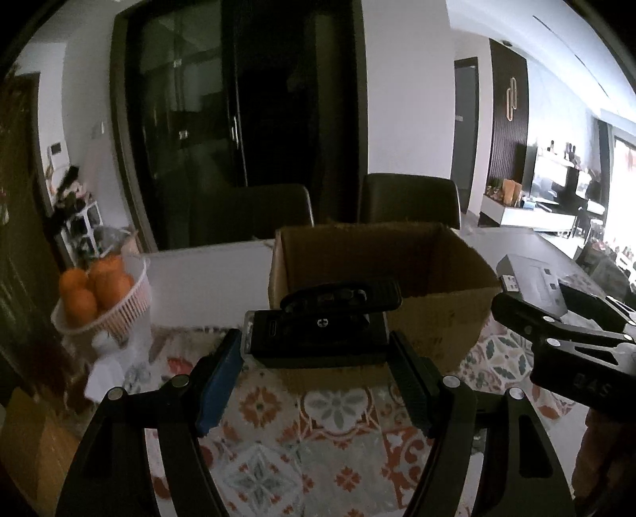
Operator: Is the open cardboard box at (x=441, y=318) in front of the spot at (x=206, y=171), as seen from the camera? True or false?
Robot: true
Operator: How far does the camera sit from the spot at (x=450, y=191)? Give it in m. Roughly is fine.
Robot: approximately 0.75m
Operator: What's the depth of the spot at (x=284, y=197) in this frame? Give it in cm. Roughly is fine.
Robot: approximately 64cm
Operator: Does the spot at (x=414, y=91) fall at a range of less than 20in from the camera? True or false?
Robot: false
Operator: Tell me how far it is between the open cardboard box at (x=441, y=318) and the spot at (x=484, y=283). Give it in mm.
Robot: approximately 78mm
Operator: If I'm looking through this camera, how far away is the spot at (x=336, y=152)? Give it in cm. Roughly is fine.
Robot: approximately 144cm
